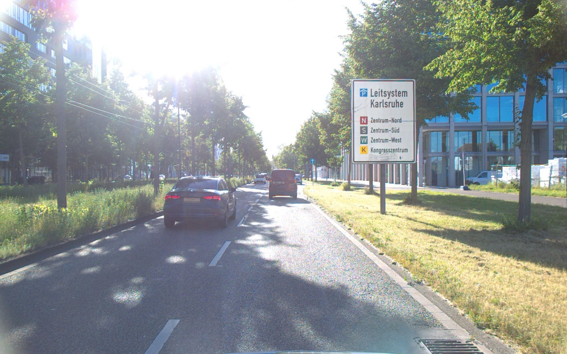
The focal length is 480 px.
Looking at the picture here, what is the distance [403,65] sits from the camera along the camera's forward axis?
20.5 m

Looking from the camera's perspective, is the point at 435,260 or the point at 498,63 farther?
the point at 498,63

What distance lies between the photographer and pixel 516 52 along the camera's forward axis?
36.6 ft

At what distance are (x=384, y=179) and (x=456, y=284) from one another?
73.2m

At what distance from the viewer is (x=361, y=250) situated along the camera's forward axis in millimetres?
10157

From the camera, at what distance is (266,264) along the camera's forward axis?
8512mm

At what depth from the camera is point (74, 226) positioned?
400 inches

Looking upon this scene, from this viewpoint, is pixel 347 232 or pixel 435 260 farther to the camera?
pixel 347 232

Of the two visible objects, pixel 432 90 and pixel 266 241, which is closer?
pixel 266 241

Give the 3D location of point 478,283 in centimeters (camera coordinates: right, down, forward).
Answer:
(261, 143, 653)

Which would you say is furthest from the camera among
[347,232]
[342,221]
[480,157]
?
[480,157]

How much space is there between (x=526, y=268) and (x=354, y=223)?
20.8ft

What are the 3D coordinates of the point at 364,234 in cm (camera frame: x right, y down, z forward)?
(192, 144, 1195)

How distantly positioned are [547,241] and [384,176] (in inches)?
2679

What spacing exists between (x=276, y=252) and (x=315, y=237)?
8.06 feet

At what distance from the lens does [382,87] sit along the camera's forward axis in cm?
1775

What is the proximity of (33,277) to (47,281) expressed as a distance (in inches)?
15.7

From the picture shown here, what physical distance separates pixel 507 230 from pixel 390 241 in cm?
396

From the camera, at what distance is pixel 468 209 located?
66.0 ft

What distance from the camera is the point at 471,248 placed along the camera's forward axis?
32.3ft

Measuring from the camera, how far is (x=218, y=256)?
30.2 ft

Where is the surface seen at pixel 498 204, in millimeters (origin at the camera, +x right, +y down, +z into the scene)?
(9487, 1321, 21513)

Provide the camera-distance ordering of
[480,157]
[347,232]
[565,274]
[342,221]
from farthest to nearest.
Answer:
[480,157] → [342,221] → [347,232] → [565,274]
